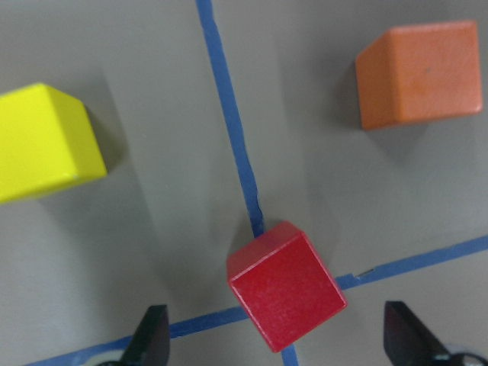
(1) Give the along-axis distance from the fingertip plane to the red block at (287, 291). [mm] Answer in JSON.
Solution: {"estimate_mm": 49}
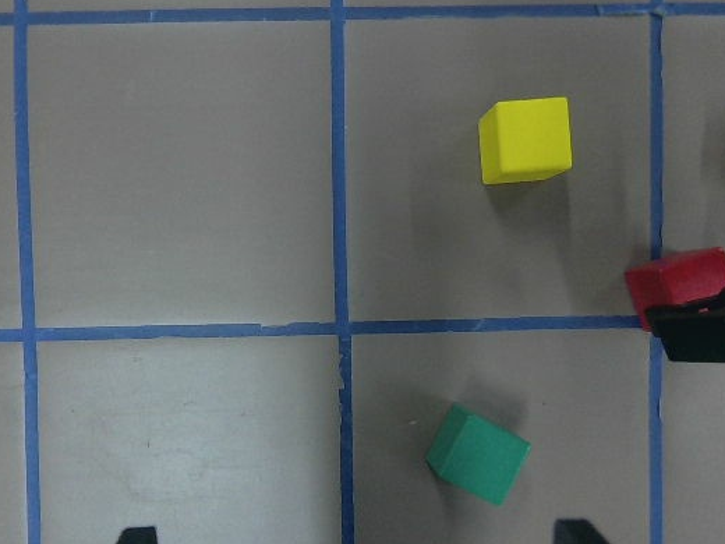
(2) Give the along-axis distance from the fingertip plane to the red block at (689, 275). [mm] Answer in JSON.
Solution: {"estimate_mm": 289}
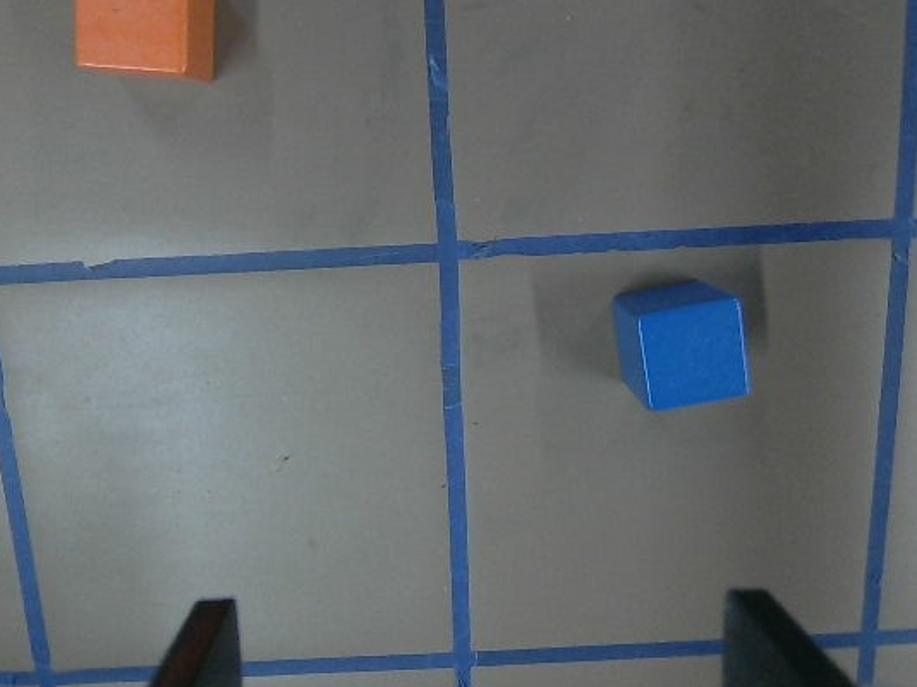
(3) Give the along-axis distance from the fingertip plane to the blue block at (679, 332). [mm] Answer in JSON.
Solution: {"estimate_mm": 217}
